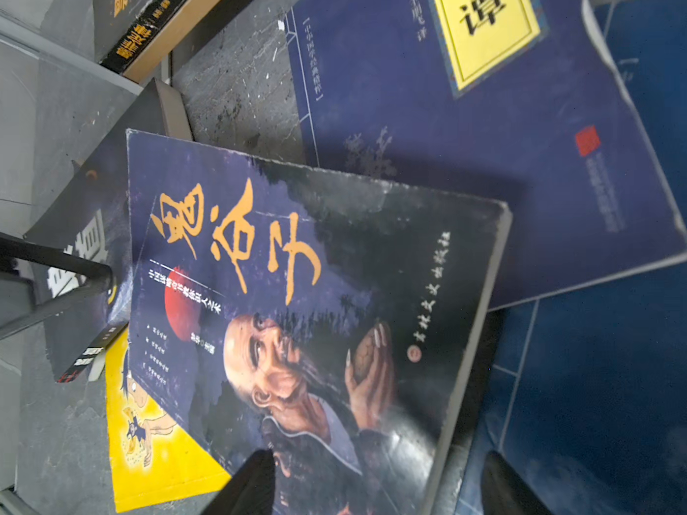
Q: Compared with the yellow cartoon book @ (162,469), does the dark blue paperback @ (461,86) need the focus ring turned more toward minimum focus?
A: yes
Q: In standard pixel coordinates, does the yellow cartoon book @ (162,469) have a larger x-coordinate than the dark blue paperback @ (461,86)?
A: no
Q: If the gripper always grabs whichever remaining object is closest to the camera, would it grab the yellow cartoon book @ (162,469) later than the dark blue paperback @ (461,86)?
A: yes
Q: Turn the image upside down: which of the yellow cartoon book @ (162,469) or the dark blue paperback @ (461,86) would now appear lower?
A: the dark blue paperback
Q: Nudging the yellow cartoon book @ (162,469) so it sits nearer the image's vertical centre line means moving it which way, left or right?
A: right
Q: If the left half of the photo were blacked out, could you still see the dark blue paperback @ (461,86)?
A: yes
